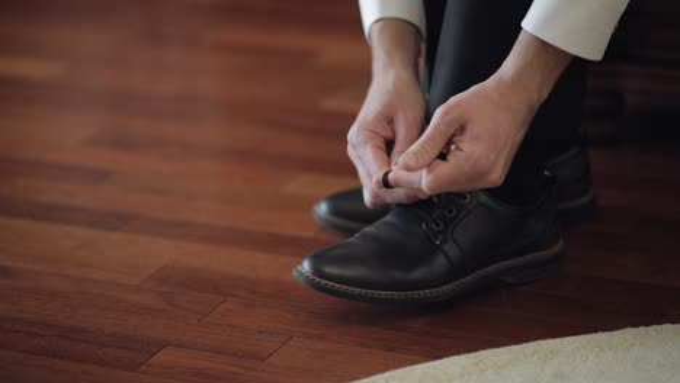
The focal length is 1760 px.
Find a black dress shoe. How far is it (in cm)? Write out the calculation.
Pixel: (563, 169)
Edge pixels: (316, 215), (592, 183)
Span in pixels = sqrt((592 - 316)^2 + (215 - 183)^2) = 278 px
Real span ≈ 29.0 cm
Distance from the camera = focal length * real span / span in pixels = 1760 * 29.0 / 278 = 183.6 cm
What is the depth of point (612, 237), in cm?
184.6
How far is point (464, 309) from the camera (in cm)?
167.1
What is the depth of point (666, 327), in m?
1.609
